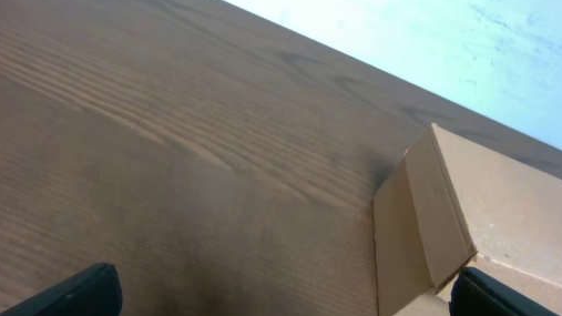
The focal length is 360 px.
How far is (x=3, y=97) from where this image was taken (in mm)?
291

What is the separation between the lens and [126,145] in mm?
300

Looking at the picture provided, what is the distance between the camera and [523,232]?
8.81 inches

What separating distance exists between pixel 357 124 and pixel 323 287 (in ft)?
0.784

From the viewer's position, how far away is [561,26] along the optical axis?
1.689 feet

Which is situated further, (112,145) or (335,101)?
(335,101)

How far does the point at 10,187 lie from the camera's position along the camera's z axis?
0.240 meters

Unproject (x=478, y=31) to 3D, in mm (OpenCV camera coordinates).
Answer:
(299, -192, 539)

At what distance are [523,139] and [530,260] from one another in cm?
49.9

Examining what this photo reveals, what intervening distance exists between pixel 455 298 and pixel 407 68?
1.831 ft

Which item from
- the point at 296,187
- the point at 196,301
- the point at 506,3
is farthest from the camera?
the point at 506,3

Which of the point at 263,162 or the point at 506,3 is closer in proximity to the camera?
the point at 263,162

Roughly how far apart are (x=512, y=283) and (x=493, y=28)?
1.527 feet

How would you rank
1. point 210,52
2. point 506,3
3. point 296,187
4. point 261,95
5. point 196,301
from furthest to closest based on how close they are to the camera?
point 506,3
point 210,52
point 261,95
point 296,187
point 196,301

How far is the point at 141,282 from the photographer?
0.227 metres

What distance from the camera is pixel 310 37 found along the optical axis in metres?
0.590

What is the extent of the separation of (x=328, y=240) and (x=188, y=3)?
40.8 centimetres

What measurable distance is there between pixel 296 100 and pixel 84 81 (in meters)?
0.228

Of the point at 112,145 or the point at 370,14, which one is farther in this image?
the point at 370,14

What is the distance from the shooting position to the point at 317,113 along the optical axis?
0.437 meters

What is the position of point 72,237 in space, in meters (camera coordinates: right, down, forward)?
(-0.134, 0.051, 0.231)

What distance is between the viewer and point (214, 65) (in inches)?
17.02

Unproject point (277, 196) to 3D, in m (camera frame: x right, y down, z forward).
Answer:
(-0.003, 0.034, 0.319)
